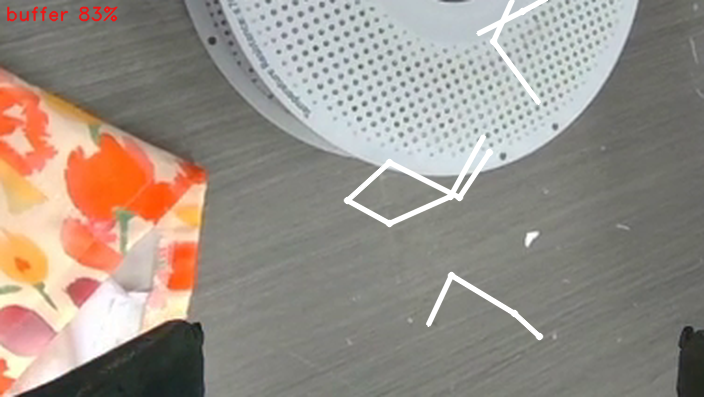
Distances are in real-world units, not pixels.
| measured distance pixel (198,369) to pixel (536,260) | 32.8 centimeters |
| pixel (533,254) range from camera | 44.7 centimeters |
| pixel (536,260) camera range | 44.8 centimeters |
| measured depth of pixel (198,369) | 14.7 centimeters |
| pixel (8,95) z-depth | 32.9 centimeters |
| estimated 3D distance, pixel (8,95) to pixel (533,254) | 27.0 centimeters |
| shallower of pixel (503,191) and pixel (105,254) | pixel (105,254) |
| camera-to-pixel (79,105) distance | 35.5 centimeters |
